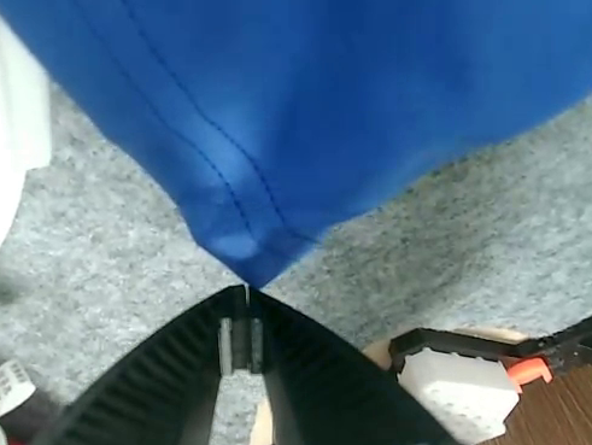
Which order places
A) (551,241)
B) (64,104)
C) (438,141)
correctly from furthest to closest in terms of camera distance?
(551,241), (438,141), (64,104)

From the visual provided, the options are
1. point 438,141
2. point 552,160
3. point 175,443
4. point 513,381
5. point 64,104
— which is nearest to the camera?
point 175,443

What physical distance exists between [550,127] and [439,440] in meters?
0.099

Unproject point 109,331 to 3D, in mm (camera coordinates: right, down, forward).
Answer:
(-59, 34, 171)

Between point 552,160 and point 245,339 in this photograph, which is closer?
point 245,339

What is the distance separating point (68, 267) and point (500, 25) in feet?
0.402

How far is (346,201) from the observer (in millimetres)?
137

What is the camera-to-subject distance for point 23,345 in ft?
0.549

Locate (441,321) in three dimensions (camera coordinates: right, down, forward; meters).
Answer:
(0.055, 0.038, 0.210)

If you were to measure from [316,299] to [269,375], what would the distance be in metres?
0.070

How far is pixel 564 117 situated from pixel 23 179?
0.138m

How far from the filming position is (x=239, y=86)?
10.8cm

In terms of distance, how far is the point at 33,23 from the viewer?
82mm

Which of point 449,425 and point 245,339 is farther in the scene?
point 449,425

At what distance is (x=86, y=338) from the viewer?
171mm

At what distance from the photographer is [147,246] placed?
0.148 m

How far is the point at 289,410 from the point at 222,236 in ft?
0.149

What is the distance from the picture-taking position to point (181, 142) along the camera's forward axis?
0.111 meters

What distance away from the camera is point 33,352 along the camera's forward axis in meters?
0.171

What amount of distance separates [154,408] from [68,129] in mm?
63

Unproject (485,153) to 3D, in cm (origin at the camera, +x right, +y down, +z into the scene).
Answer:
(5.2, -1.9, 15.1)

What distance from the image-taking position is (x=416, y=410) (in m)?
0.091

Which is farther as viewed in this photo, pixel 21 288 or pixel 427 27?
pixel 21 288
